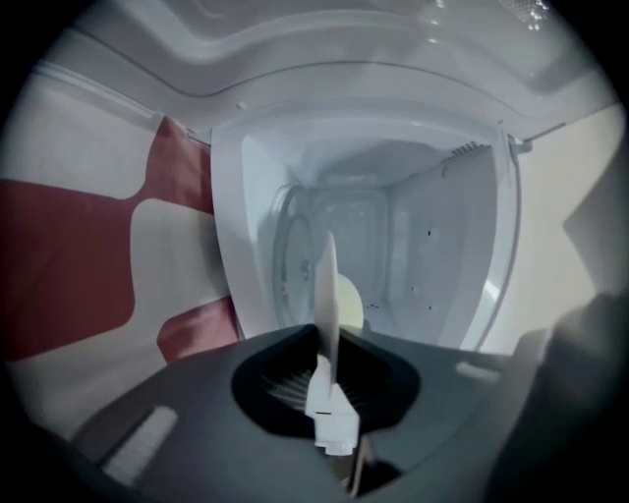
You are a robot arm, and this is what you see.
Range to the spot at 312,132? (Unit: millimeters)
Answer:
approximately 83 millimetres
How far back from the lens is the spot at 261,256? (Unit: millimeters)
Answer:
approximately 109 millimetres
Looking at this photo, what's the depth of the spot at 349,244? (Unit: millimeters)
Answer:
approximately 347 millimetres
From the viewpoint of this shot, is the spot at 384,304 under 150 millimetres away? Yes or no?
Answer:
no
Which is at a greater distance from the camera, the spot at 207,296 or the spot at 428,286?
Answer:
the spot at 428,286
